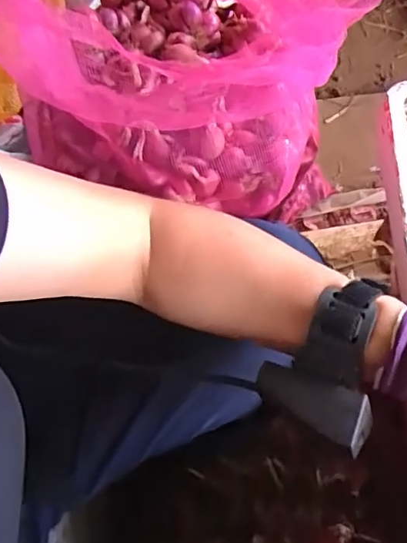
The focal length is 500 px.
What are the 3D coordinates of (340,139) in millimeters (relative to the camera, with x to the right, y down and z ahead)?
(262, -254, 901)

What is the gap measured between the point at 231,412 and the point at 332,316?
167 mm

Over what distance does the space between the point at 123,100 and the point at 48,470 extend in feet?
0.97

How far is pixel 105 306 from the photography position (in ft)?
1.29

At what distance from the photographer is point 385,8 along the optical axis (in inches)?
39.12

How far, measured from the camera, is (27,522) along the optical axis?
1.374 ft

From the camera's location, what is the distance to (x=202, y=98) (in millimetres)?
370

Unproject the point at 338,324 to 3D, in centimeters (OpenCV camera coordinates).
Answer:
(8.2, 2.9, 29.8)

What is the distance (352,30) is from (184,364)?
36.52 inches

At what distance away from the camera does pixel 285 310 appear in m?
0.32

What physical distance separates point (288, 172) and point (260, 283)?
177 mm

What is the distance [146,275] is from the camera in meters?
0.35

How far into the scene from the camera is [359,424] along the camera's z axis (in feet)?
0.95

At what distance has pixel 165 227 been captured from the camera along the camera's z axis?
0.35 m

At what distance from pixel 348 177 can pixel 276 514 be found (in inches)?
23.01

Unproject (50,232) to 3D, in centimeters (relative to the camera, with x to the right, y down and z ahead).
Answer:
(-8.9, -2.7, 31.5)

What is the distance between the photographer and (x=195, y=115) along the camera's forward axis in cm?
39.1

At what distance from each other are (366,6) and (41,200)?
0.888 feet
